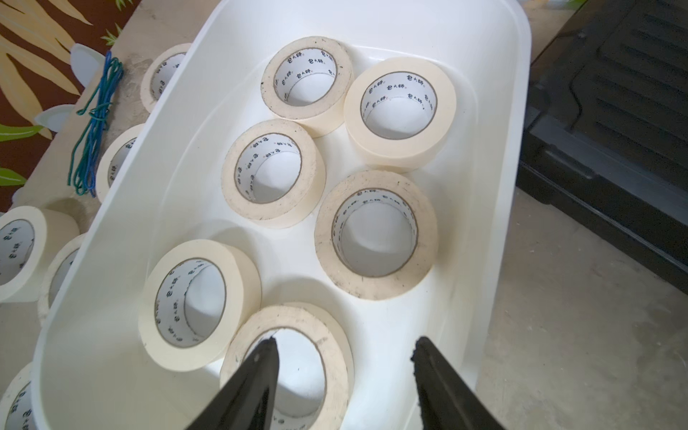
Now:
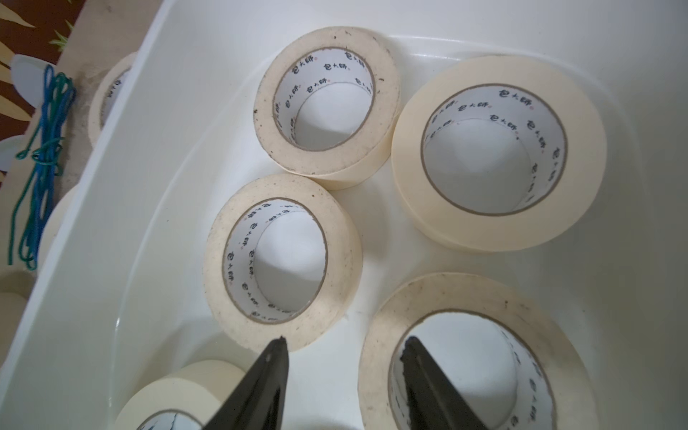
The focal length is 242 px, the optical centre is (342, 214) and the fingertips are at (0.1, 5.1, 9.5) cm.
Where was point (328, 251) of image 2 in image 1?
[302, 161]
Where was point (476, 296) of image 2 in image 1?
[383, 180]
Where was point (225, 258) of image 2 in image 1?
[236, 169]
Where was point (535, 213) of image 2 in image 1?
[418, 137]
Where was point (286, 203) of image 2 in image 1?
[278, 138]
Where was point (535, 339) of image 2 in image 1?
[411, 199]
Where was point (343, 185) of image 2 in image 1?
[316, 133]
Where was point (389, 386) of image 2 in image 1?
[332, 231]
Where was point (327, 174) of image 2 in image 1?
[305, 119]
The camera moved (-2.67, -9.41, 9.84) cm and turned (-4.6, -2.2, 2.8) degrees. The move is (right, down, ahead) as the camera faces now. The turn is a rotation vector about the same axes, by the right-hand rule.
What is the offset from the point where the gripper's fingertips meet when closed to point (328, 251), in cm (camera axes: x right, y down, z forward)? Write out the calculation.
In image 1: (302, 161)
Lens distortion: small, but non-square pixels can throw off triangulation
Estimated depth ≈ 15.7 cm
Right of the camera ≈ -0.9 cm
Down from the camera ≈ 2.2 cm
Offset = (right, down, depth) − fingertips = (-0.9, 2.2, 15.7) − (0.1, 5.1, 9.5) = (-1.0, -2.9, 6.2) cm
Would closing now pinch that exact spot? no
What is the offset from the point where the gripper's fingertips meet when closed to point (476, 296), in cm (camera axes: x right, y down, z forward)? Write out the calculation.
In image 1: (383, 180)
Lens distortion: small
Corrected for the turn = (383, 180) rotated by (4.6, 2.2, -2.8) degrees = (391, 157)
Parallax in y = 157 − 296 = -139 px
Pixels from centre = 157 − 214 = -57 px
Depth = (focal length × move down − pixels from centre × move ahead) ÷ parallax = (242 × (-9.41) − (-57) × 9.84) ÷ (-139) = (-2277.22 − (-560.88)) ÷ (-139) = -1716.34 ÷ (-139) = 12.3 cm
Right of the camera ≈ 6.8 cm
Down from the camera ≈ 3.9 cm
Offset = (right, down, depth) − fingertips = (6.8, 3.9, 12.3) − (0.1, 5.1, 9.5) = (6.7, -1.2, 2.8) cm
Would closing now pinch that exact spot? no
